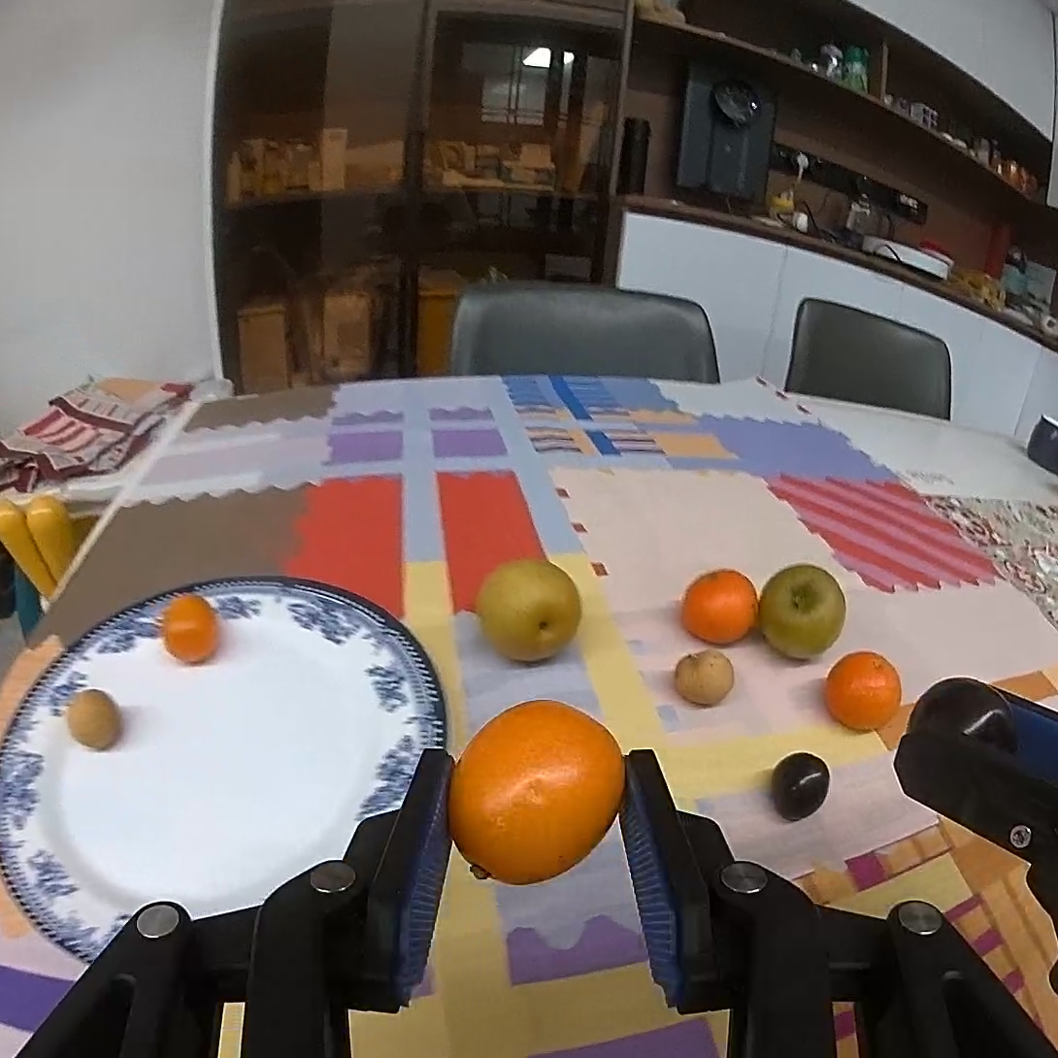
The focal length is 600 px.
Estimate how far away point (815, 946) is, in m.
0.063
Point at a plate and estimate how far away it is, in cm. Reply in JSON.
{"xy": [233, 781], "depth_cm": 21.5}
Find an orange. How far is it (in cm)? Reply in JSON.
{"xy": [538, 792], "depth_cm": 10.5}
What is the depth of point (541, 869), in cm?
10.5
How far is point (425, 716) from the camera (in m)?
0.241
